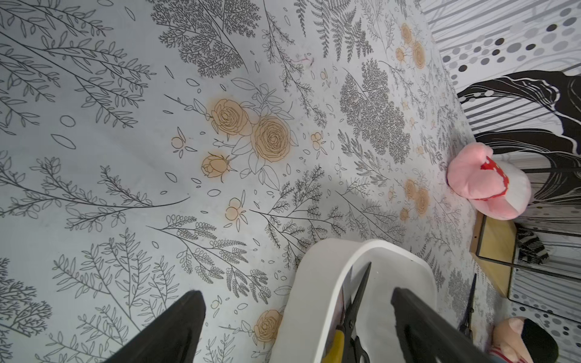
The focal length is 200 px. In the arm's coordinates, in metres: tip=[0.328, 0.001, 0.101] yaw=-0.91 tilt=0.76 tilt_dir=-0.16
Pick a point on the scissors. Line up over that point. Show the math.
Scissors: pixel (346, 352)
Going straight down, the gripper lands at: (233, 250)
Gap right in the image ≈ 0.098 m
Gap up in the image ≈ -0.100 m
Image right, in the arm's axes = (cos(yaw), sin(yaw)) = (cos(-0.91), sin(-0.91)) = (0.614, -0.790)
Image up, in the arm's axes = (-sin(yaw), cos(yaw)) = (0.790, 0.614)
Move = gap right × image right + gap up × image up = 0.098 × (0.614, -0.790) + (-0.100) × (0.790, 0.614) = (-0.019, -0.139) m
New position = tip + move = (0.328, 0.001) + (-0.019, -0.139) = (0.309, -0.138) m
Length of the move = √((-0.019)² + (-0.139)²) = 0.140 m
Lined up to begin with (within 0.02 m)? 0.140 ≥ 0.02, so no
